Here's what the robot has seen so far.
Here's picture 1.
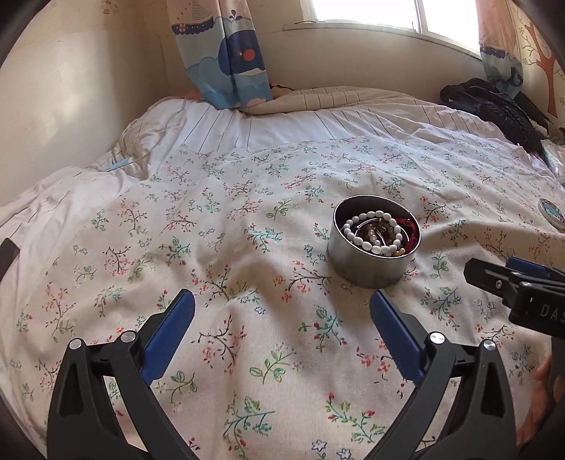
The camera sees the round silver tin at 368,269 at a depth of 19.0 cm.
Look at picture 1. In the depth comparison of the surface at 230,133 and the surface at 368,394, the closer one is the surface at 368,394.
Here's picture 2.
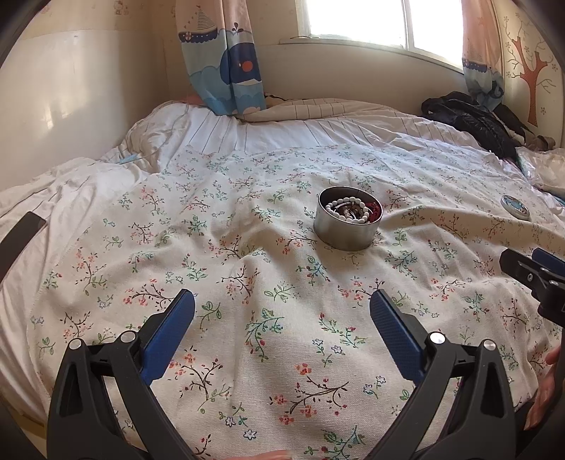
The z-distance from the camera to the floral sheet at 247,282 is 24.7 cm.
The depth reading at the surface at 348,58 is 83.7 cm.
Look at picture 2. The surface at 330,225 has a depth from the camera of 28.9 cm.
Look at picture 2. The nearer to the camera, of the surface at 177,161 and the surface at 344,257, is the surface at 344,257.
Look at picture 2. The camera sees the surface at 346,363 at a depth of 15.0 cm.
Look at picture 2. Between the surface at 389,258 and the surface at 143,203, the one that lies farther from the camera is the surface at 143,203.
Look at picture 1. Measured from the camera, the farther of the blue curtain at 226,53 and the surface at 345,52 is the surface at 345,52.
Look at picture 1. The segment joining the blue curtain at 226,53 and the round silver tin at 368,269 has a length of 92.0 cm.
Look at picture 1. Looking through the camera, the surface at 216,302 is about 21.8 cm away.
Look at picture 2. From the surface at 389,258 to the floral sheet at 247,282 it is 19.2 cm.
